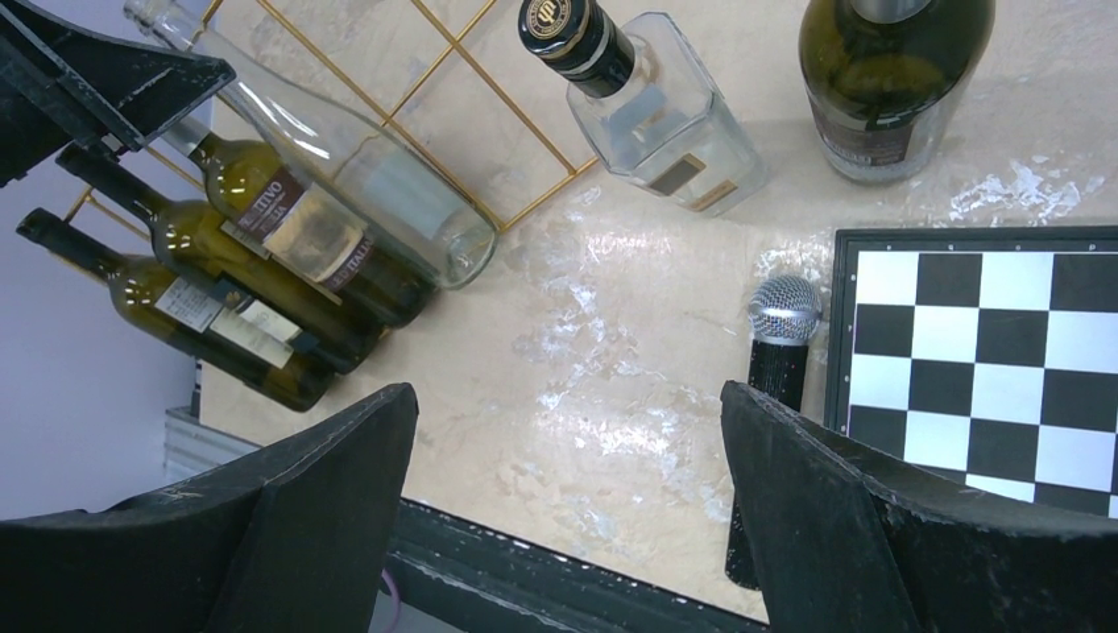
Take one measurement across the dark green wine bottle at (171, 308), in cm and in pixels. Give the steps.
Actual span ≈ 6.0 cm
Edges: (154, 336), (187, 283)
Apparent span = √((187 - 154)² + (336 - 283)²) = 62 px
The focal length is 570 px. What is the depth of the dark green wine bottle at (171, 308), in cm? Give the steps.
Depth = focal length · actual span / apparent span = 570 · 6.0 / 62 = 55.2 cm
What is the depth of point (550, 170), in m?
0.53
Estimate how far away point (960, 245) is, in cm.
36.7
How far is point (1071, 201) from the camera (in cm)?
35.6
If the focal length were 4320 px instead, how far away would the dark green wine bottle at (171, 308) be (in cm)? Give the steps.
Depth = focal length · actual span / apparent span = 4320 · 6.0 / 62 = 418.1 cm
